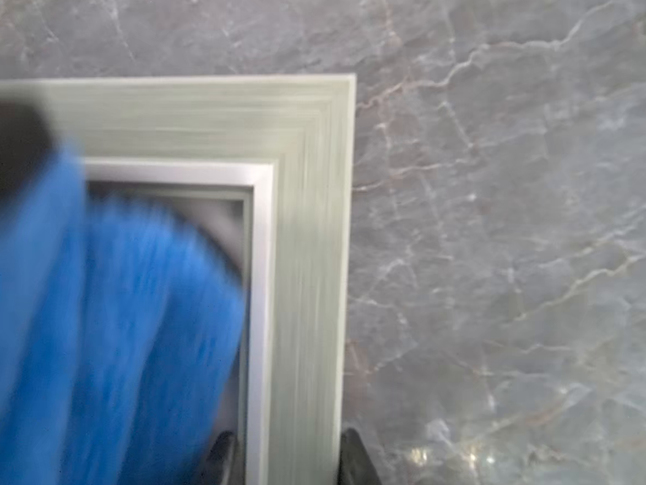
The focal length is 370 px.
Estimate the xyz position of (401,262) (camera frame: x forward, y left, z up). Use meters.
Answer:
(0.099, -0.020, -0.005)

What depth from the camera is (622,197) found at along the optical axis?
3.83 inches

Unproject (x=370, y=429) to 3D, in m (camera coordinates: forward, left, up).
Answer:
(0.100, -0.012, -0.047)

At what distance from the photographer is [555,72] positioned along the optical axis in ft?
0.318

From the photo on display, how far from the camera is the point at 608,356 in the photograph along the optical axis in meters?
0.098

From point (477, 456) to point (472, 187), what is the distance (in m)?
0.064

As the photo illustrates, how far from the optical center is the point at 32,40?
0.332 ft

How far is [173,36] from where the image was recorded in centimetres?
10.0

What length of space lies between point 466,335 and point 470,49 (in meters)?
0.066

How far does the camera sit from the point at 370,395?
0.100m

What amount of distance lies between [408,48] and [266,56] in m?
0.037

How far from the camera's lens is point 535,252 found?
3.87 inches

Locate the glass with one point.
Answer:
(237, 222)

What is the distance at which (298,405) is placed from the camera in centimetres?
8.9

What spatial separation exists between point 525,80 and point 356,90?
0.040 metres
